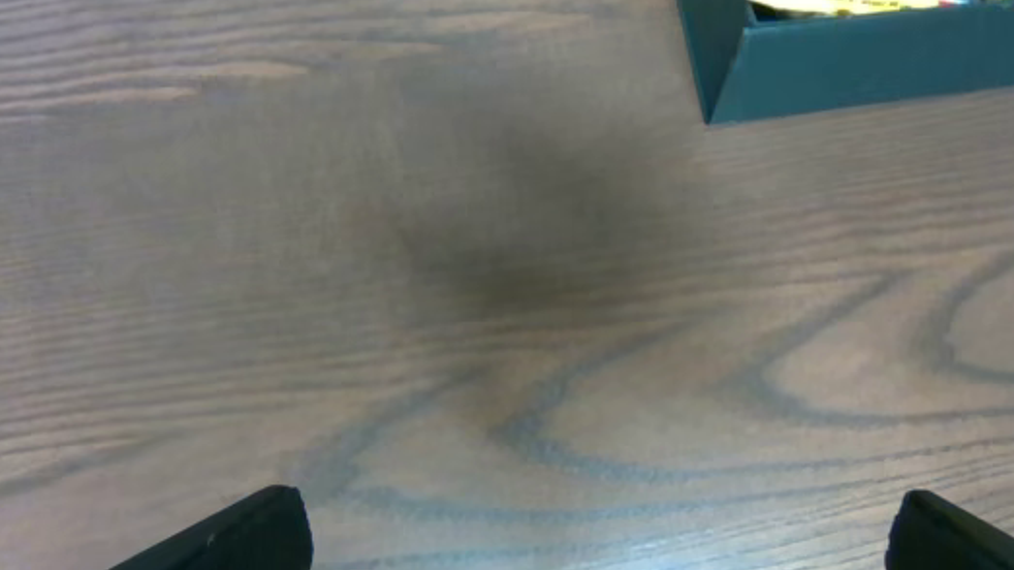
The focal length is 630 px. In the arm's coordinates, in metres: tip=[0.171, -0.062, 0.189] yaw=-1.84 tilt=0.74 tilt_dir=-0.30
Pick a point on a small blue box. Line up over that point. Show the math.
Small blue box: pixel (776, 66)
Going straight down, the gripper lands at: (575, 495)
Offset right in the image ≈ 0.088 m
Offset up in the image ≈ 0.191 m
Image right, in the arm's axes = (cos(yaw), sin(yaw)) = (cos(-1.84), sin(-1.84)) = (-0.266, -0.964)
Image up, in the arm's axes = (-sin(yaw), cos(yaw)) = (0.964, -0.266)
Move = offset right * image right + offset up * image up = 0.088 * (-0.266, -0.964) + 0.191 * (0.964, -0.266) = (0.161, -0.136) m
Goal = tip + move = (0.171, -0.062) + (0.161, -0.136) = (0.332, -0.198) m
Distance to move = sqrt(0.161^2 + (-0.136)^2) = 0.211 m
Lined up before moving (within 0.02 m)? 0.211 >= 0.02, so no
